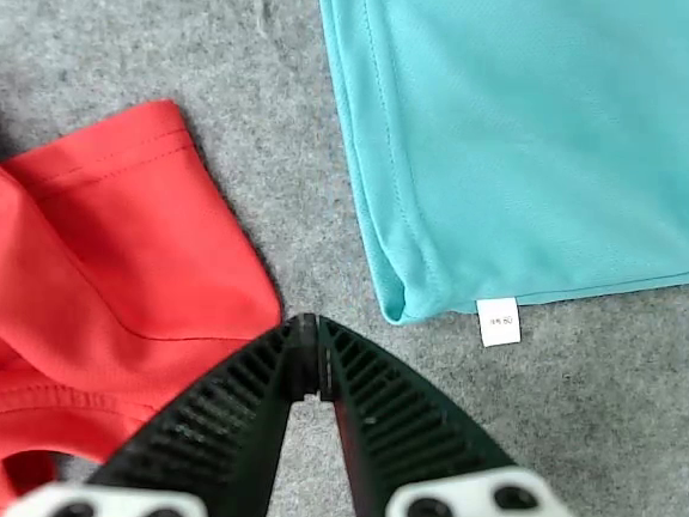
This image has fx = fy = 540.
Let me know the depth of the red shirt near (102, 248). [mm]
The depth is 203 millimeters.
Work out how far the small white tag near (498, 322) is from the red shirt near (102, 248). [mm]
About 153 millimeters apart.
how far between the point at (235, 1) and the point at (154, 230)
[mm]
My estimate is 87 millimeters.
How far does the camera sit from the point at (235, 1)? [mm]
Roughly 190 millimeters from the viewpoint.
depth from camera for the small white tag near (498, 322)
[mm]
Its depth is about 214 millimeters.
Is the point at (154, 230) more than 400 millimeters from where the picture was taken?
nope
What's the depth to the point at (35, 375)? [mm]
191 millimeters or so.
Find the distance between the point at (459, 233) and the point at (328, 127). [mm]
That's roughly 64 millimeters.
